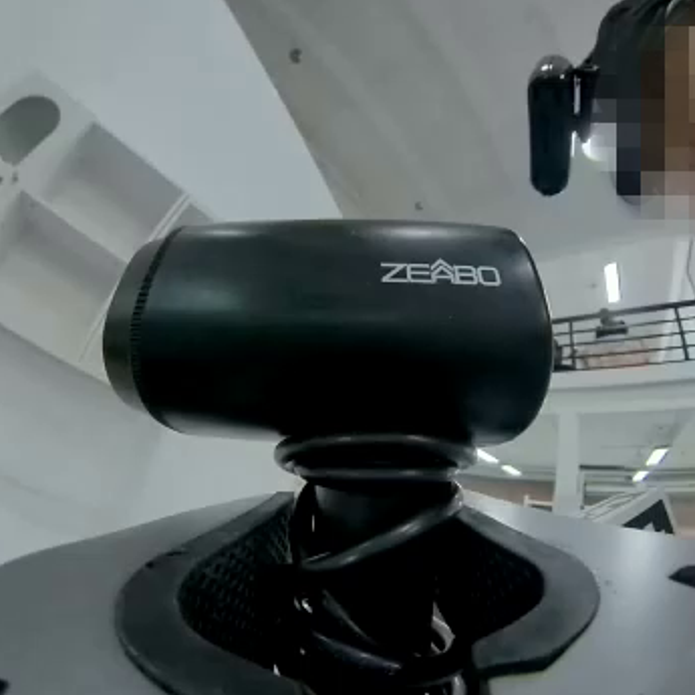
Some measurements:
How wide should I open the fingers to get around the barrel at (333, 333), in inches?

2.7 in

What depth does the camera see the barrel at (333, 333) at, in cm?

8.3 cm

